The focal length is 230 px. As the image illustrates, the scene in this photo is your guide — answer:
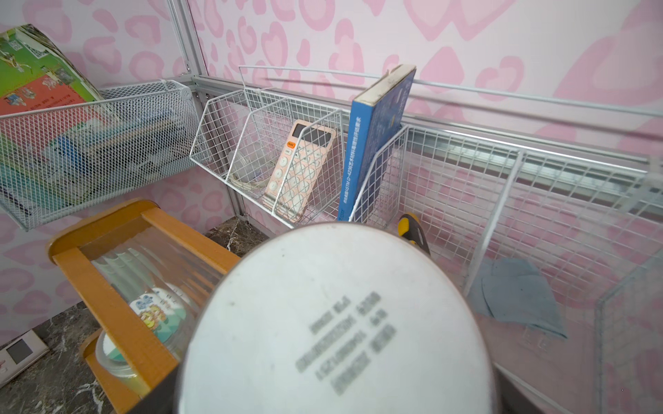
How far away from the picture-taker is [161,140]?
0.517 m

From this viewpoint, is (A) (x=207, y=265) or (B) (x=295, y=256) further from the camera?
(A) (x=207, y=265)

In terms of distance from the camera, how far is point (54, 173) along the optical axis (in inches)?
16.86

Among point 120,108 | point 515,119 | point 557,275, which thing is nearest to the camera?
point 515,119

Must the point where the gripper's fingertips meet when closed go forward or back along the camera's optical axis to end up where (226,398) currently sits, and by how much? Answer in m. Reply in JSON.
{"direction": "back", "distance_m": 0.041}

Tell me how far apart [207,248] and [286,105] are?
0.255 meters

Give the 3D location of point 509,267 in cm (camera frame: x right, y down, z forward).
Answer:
(20.5, 6.3, 26.2)

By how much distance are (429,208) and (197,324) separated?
33.9cm

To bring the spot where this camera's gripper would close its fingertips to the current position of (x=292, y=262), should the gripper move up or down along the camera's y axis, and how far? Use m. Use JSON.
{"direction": "up", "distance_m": 0.033}

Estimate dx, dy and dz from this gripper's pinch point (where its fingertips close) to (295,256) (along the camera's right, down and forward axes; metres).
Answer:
(-0.013, -0.034, -0.012)

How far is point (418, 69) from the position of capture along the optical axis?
288mm

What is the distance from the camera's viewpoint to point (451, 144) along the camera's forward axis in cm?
25.2

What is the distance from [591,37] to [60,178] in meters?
0.768

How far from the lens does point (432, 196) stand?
339mm

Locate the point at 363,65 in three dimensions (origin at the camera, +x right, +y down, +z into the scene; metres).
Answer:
(0.050, -0.190, 0.332)

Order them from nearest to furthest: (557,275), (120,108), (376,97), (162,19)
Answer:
1. (376,97)
2. (557,275)
3. (120,108)
4. (162,19)

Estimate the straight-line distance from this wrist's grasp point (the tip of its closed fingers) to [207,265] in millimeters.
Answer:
190

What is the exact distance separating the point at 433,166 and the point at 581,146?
0.140 m

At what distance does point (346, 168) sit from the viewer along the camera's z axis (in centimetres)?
20.6

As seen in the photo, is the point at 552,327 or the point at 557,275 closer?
the point at 552,327

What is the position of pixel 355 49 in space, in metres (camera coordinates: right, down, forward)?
(0.037, -0.210, 0.330)

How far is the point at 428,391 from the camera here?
0.186 feet

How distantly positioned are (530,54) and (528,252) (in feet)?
0.678

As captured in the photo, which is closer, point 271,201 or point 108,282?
point 108,282

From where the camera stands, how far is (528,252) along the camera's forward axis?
0.286m

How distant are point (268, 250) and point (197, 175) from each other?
72.6 centimetres

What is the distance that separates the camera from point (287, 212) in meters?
0.347
